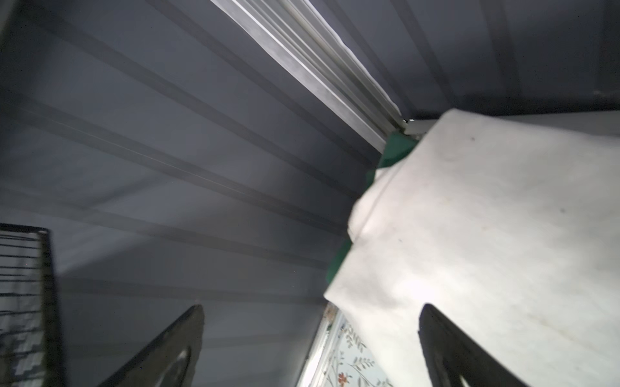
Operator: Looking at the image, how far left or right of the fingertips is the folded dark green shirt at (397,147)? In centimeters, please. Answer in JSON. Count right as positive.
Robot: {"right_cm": 10.0}
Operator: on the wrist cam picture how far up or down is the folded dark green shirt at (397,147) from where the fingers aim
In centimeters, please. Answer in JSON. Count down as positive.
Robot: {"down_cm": -2.2}
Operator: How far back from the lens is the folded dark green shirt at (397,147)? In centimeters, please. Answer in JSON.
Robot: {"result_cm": 24.2}
